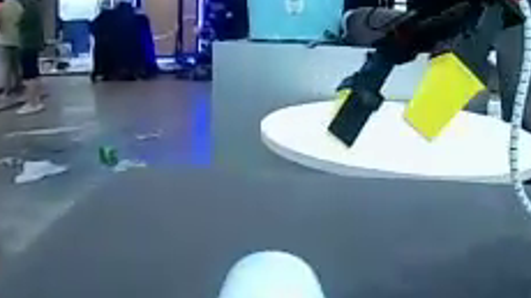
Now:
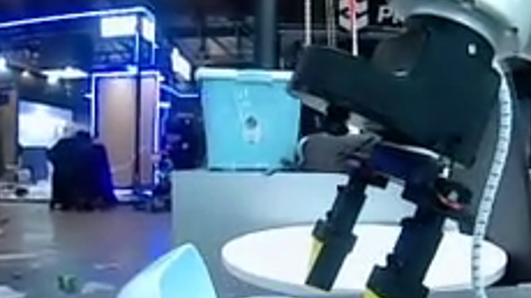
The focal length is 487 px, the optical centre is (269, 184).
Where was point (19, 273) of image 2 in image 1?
[60, 148]
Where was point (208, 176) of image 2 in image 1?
[250, 48]
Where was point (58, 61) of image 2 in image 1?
out of view
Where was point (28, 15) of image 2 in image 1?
out of view
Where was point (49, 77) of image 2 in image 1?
out of view
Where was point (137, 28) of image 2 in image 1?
out of view
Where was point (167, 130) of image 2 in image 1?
out of view
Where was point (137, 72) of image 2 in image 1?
out of view
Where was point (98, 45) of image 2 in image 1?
out of view
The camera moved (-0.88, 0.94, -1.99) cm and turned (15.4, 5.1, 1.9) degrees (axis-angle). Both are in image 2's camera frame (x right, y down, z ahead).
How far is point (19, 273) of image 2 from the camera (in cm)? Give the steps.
Match in image 1: (60, 148)
Lens distortion: too large to triangulate
Estimated depth ≈ 300.7 cm
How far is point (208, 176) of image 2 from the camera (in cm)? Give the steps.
Match in image 1: (250, 48)
Lens distortion: small
With the camera's turn undone = (250, 48) rotated by (-15.4, -5.1, -1.9) degrees = (205, 183)
Shift in y = 183 - 176 = 7 px, too small to triangulate
Estimated depth ≈ 142.1 cm
